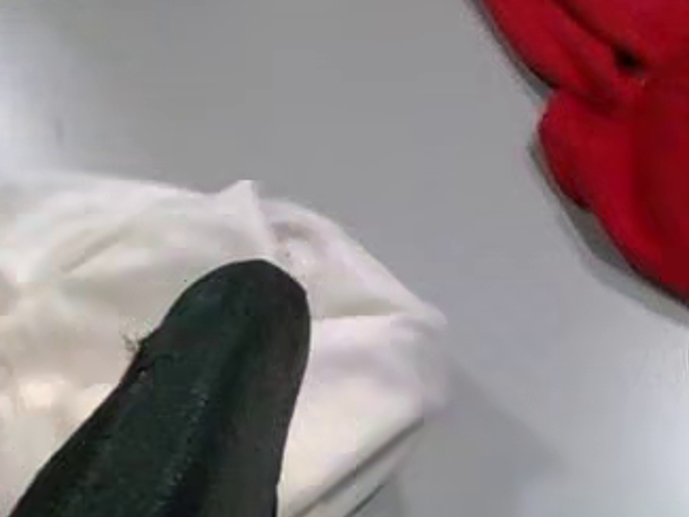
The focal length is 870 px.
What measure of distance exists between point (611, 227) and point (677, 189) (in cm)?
2.8

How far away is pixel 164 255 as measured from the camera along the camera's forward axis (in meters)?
0.28

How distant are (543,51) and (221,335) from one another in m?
0.40

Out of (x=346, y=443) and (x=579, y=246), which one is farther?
(x=579, y=246)

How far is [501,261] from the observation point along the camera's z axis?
0.33m

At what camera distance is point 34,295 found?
0.29 metres

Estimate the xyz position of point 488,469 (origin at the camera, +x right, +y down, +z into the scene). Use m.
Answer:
(0.042, 0.062, 0.250)

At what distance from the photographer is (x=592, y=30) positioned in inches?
16.92

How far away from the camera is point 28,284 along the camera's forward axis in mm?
292

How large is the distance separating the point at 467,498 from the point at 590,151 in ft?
0.55

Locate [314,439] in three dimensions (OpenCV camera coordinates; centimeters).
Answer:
(-0.7, 4.5, 21.4)

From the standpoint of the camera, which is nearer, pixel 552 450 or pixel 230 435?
pixel 230 435

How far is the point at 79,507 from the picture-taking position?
0.210 feet

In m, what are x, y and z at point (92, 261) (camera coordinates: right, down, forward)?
(-0.081, 0.001, 0.288)

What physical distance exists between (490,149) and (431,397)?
0.640 feet

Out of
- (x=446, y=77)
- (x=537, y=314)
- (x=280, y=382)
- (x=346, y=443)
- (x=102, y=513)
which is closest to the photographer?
(x=102, y=513)

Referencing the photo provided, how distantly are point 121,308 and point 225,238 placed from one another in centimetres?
3.9

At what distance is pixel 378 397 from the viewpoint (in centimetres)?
22.5

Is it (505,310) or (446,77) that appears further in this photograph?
(446,77)

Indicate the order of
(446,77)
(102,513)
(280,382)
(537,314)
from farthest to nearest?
(446,77)
(537,314)
(280,382)
(102,513)

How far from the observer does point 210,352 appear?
3.13 inches

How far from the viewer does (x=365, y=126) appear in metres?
0.43

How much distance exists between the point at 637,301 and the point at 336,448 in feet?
0.45
